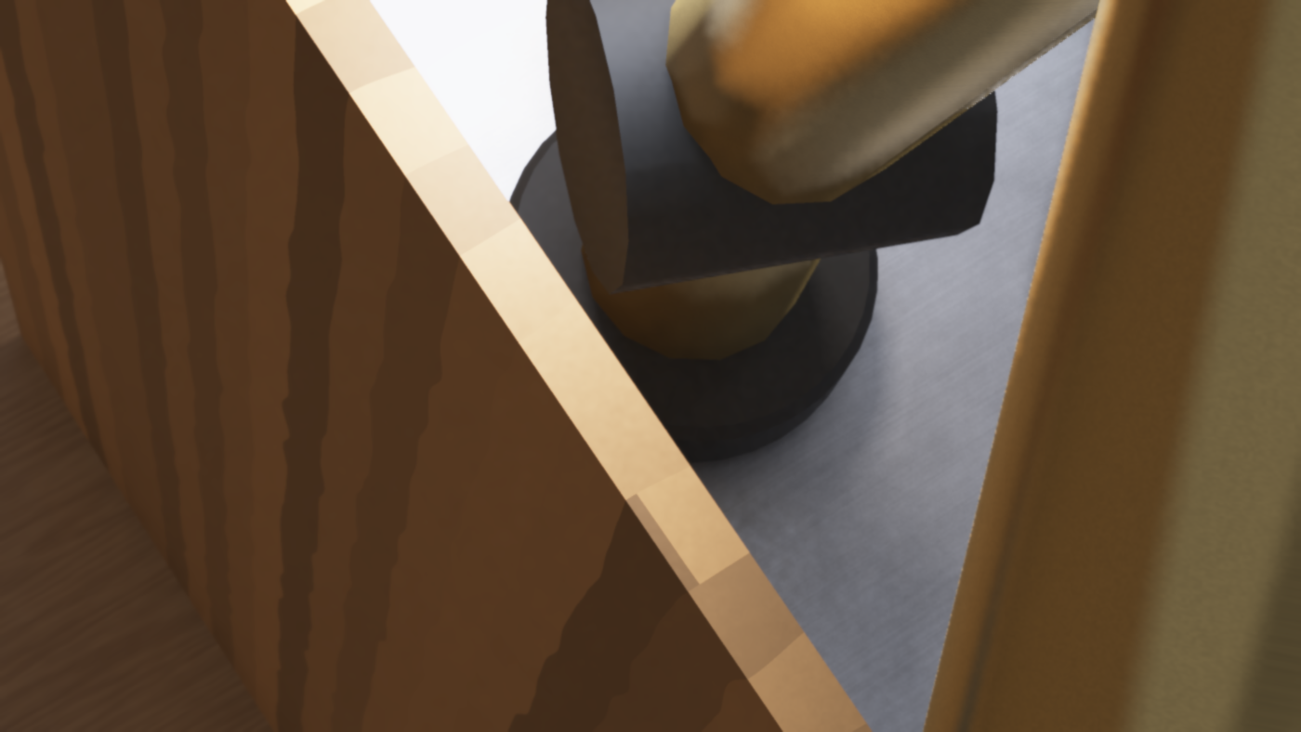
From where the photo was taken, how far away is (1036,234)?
0.99 metres

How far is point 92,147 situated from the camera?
1.16 meters

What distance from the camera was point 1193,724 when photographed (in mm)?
333

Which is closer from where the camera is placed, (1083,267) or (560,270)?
(1083,267)

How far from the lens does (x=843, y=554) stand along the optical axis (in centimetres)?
94.3

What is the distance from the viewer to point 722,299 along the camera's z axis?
33.93 inches

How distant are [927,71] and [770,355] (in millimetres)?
330

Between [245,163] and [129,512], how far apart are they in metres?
0.98

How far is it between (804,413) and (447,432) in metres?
0.14

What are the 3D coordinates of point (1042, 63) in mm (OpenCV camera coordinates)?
(149, -115, 1014)

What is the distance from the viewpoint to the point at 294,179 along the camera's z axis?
851 mm

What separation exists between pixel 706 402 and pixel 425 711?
0.33 m

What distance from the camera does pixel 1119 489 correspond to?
13.25 inches

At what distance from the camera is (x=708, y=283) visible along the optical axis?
847 millimetres

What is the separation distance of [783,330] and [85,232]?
517 millimetres

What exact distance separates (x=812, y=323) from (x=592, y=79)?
19.1 cm

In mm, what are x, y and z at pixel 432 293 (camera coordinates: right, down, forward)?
(-63, -21, 772)

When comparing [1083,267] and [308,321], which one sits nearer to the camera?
[1083,267]

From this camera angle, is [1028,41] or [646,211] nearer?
[1028,41]

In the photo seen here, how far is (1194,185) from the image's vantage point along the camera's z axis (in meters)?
0.33

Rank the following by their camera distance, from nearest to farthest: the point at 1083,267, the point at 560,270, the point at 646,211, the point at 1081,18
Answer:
the point at 1083,267 < the point at 1081,18 < the point at 646,211 < the point at 560,270

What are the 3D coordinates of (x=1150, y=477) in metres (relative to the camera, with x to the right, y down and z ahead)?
(0.063, 0.014, 0.333)

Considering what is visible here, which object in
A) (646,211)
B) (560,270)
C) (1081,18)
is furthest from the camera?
(560,270)
